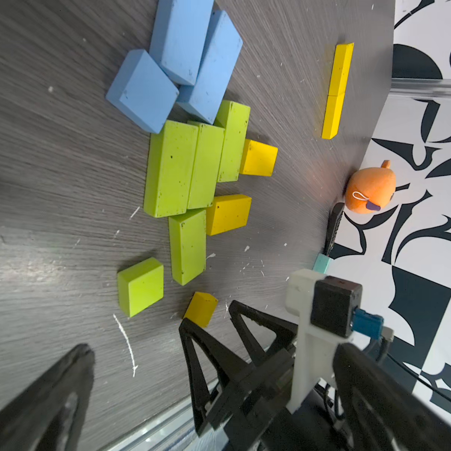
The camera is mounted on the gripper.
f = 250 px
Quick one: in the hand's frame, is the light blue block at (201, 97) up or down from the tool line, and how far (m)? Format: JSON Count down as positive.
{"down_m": -0.078}
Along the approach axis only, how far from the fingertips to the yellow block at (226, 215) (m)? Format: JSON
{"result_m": 0.151}
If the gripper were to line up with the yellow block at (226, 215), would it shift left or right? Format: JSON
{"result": "right"}
